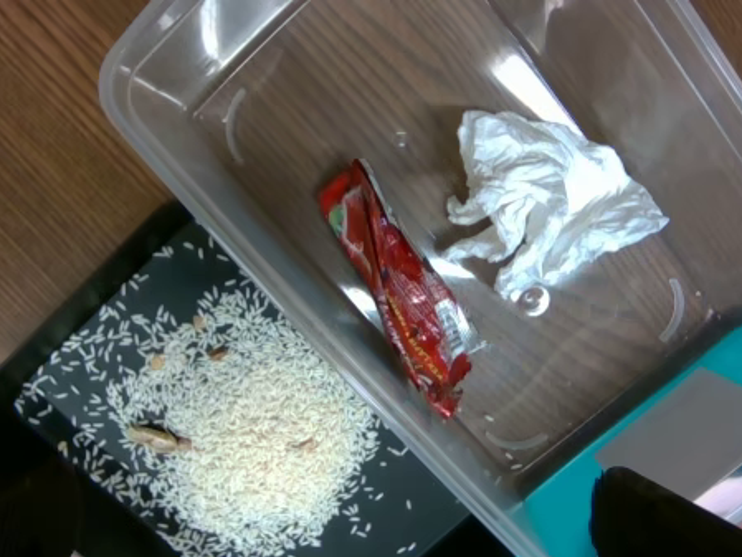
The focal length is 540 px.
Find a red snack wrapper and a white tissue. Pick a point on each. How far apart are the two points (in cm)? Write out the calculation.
Red snack wrapper: pixel (430, 333), depth ≈ 28.3 cm
White tissue: pixel (559, 197), depth ≈ 24.5 cm
Gap in the image plane ≈ 8.3 cm
Depth gap = 28.3 - 24.5 = 3.8 cm
Straight-line distance = √(gap in the image plane² + depth gap²) = √(8.3² + 3.8²) = 9.1 cm
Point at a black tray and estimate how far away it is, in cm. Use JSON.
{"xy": [4, 448], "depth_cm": 29.5}
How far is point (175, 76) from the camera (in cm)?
25.6
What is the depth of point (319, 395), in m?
0.314
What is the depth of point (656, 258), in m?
0.313
